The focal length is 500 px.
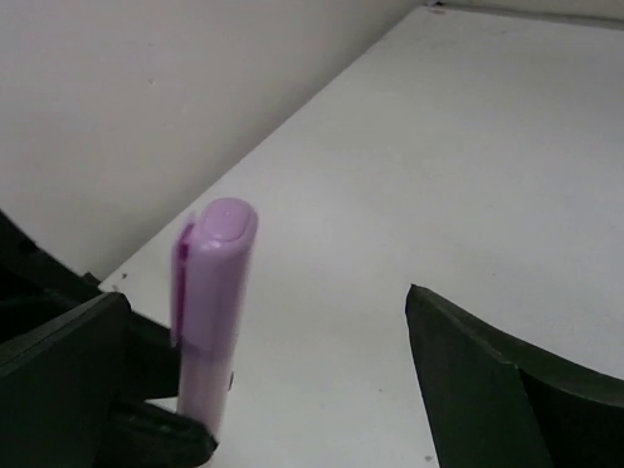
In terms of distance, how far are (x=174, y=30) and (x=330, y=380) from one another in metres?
0.53

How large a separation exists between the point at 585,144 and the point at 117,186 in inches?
24.33

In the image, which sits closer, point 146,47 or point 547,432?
point 547,432

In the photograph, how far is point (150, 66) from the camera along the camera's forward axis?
2.292 feet

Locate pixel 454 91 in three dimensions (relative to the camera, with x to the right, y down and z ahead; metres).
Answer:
(0.182, -0.183, 0.648)

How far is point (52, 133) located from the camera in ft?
2.19

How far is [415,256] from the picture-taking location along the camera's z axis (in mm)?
511

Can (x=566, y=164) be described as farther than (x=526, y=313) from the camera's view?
Yes

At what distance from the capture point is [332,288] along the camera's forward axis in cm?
53.5

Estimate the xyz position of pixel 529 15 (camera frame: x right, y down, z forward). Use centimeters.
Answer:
(29.3, -29.5, 68.5)

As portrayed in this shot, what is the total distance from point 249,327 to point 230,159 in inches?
14.12

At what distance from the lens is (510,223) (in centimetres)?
48.4

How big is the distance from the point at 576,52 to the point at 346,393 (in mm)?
472

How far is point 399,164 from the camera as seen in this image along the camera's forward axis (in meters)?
0.61

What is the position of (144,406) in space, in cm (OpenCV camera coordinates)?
(-4.9, 5.1, 14.2)

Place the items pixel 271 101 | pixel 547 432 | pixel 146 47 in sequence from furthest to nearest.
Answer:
1. pixel 271 101
2. pixel 146 47
3. pixel 547 432

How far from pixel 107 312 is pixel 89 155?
0.65 metres

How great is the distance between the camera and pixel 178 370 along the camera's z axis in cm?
16.7

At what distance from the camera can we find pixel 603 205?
452 millimetres

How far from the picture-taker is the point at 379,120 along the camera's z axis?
684 mm

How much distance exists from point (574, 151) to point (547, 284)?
0.16 m

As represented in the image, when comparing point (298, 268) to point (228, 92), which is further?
point (228, 92)

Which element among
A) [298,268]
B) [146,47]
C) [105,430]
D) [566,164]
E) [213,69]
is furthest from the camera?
[213,69]
